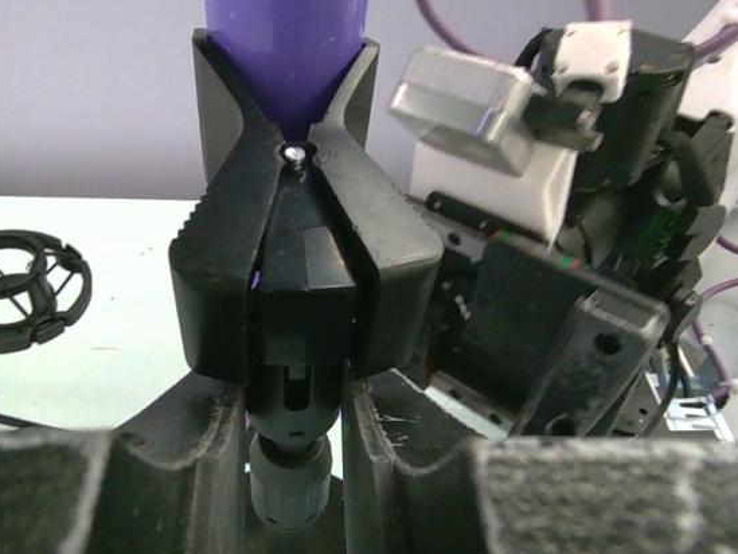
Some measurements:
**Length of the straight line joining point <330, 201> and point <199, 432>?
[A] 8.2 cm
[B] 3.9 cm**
B

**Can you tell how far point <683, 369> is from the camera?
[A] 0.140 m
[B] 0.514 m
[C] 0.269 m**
B

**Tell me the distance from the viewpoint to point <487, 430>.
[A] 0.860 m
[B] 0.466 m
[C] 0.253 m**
C

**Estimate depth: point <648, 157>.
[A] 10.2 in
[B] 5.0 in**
A

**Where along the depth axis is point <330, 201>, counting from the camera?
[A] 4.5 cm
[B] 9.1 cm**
B

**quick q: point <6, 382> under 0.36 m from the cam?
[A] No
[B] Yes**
A

